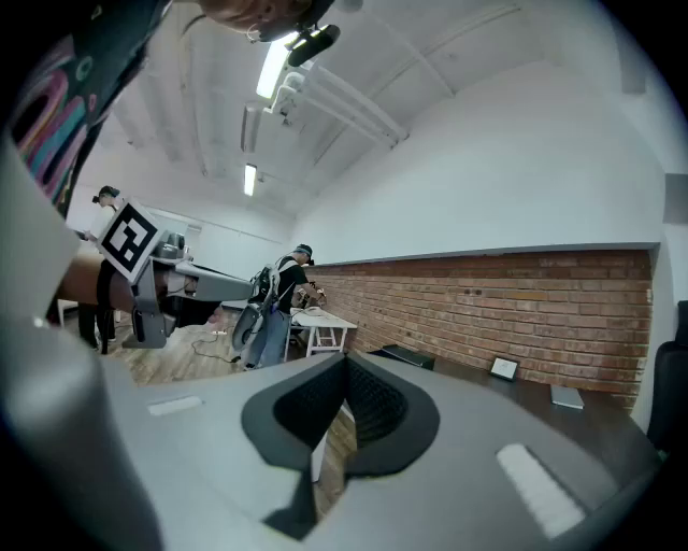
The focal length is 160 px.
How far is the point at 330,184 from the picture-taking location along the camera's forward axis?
2922 mm

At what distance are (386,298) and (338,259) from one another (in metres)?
0.854

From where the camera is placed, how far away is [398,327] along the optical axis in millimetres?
1214

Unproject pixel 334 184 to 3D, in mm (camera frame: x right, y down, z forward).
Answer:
(-199, -1593, 2749)

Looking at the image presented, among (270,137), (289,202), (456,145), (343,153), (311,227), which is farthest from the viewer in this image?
(289,202)

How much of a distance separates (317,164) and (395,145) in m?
1.478

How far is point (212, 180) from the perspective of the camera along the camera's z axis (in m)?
3.310

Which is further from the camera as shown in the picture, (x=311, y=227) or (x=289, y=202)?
(x=289, y=202)

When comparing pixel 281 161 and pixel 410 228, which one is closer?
pixel 410 228

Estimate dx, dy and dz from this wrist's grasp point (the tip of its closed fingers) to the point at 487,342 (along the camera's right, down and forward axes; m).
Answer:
(0.786, 0.337, 0.573)

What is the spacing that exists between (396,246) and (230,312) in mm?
4109

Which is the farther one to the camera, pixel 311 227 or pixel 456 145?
pixel 311 227

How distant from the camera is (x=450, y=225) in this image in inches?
35.12

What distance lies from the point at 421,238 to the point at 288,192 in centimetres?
348.2

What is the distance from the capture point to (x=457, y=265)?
0.938m

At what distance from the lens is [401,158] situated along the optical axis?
1.394 m

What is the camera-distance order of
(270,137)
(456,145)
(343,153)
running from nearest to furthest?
1. (456,145)
2. (270,137)
3. (343,153)

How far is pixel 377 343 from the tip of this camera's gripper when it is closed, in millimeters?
1390

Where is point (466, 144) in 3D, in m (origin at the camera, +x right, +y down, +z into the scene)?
(0.866, -0.916, 0.825)

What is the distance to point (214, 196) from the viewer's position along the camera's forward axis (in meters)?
3.415

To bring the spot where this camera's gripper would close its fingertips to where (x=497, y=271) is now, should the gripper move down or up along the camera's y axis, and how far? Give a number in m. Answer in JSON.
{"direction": "up", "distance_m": 0.053}

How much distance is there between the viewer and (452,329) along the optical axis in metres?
0.874

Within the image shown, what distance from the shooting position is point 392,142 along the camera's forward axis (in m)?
1.481

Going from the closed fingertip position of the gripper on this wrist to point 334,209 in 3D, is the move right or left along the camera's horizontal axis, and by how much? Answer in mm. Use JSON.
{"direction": "left", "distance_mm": 165}

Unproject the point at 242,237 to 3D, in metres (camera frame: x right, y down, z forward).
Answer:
(-2.801, -0.935, 3.914)

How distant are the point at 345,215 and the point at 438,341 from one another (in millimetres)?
1788

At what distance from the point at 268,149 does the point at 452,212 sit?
2446mm
